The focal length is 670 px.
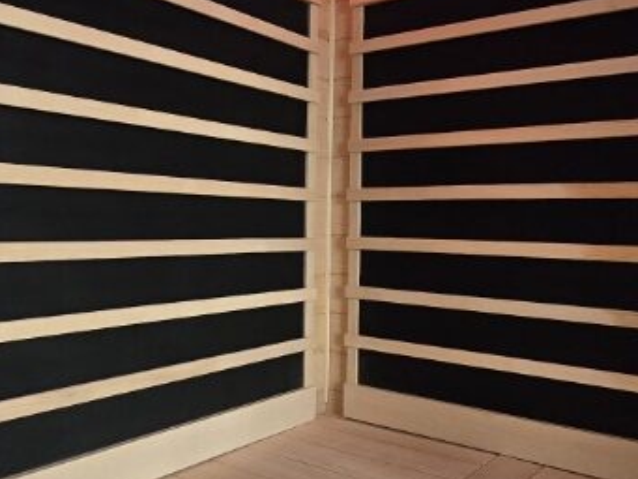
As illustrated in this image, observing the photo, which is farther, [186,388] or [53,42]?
[186,388]

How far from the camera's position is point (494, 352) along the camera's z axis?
1.98 meters

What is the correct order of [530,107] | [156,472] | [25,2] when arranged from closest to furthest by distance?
1. [25,2]
2. [156,472]
3. [530,107]

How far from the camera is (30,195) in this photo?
52.2 inches

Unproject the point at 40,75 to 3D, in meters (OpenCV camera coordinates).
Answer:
(-0.59, -0.34, 1.33)

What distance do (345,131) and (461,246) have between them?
55 centimetres

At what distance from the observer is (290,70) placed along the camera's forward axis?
211 cm

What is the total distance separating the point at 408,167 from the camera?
211 centimetres

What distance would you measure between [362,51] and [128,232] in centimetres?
104

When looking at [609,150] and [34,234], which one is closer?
[34,234]

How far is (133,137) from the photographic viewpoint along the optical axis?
1.55 metres

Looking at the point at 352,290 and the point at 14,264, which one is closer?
the point at 14,264

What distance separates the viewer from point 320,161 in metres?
2.23

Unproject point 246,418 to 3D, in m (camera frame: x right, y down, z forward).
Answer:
(-0.21, 0.51, 1.91)

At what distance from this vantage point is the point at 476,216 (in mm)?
2006

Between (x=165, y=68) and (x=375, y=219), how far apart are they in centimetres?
86

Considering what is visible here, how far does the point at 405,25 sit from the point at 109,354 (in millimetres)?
1342

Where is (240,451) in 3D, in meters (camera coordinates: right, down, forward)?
(-0.22, 0.59, 1.86)

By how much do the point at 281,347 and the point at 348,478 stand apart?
0.49 m

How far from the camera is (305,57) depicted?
2.18 metres

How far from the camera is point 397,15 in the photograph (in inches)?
83.9

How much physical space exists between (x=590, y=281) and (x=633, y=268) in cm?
10

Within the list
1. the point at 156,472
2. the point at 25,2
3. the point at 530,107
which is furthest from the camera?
the point at 530,107
